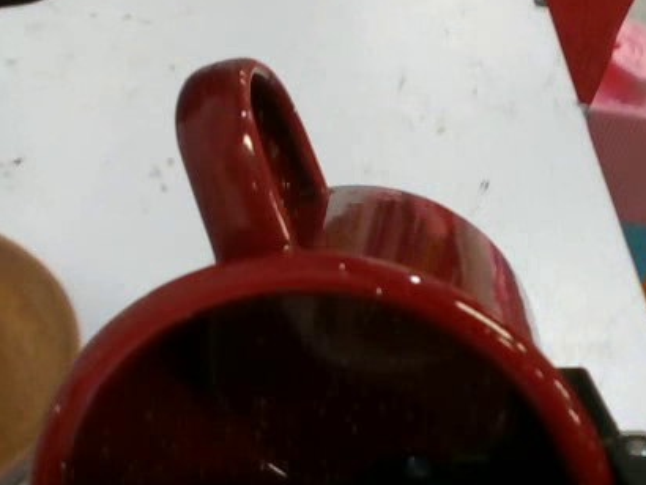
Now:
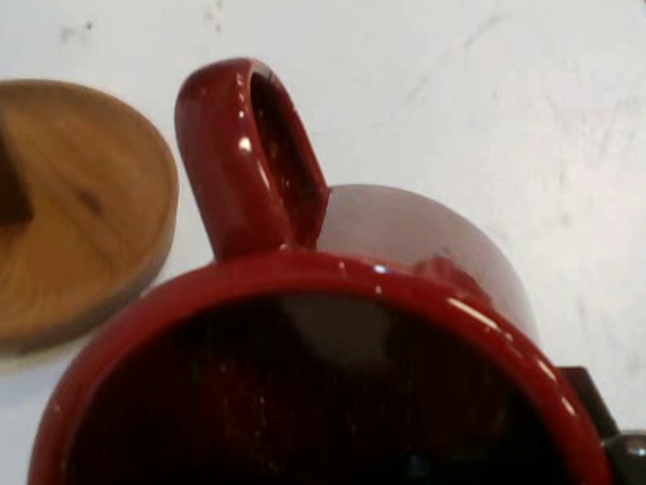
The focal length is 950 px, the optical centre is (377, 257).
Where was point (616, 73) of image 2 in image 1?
[589, 309]
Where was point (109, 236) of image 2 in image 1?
out of view
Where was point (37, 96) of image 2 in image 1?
out of view
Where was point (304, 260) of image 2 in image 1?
moved
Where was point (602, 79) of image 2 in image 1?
[574, 313]
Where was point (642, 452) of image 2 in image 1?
on the gripper
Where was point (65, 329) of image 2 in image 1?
out of view
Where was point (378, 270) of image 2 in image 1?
moved
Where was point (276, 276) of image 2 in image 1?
moved
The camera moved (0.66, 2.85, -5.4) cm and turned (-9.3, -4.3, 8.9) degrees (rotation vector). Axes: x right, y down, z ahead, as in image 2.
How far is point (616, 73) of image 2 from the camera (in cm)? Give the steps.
Same point in image 1: (589, 309)
Lens distortion: small
Without the rotation = (589, 309) rotated by (9.3, 4.3, -8.9) degrees = (660, 114)
Disparity in x = 660 - 616 = 44 px
Pixels from centre = 660 - 377 = 283 px
Depth = (focal length × move right - pixels from centre × move ahead) / disparity = (950 × 0.66 - 283 × (-5.4)) / 44 = (627 - (-1528.2)) / 44 = 2155.2 / 44 = 49.0 cm
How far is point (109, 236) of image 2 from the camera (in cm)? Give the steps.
Same point in image 1: out of view, so can't triangulate
Depth by eye ≈ 39.8 cm
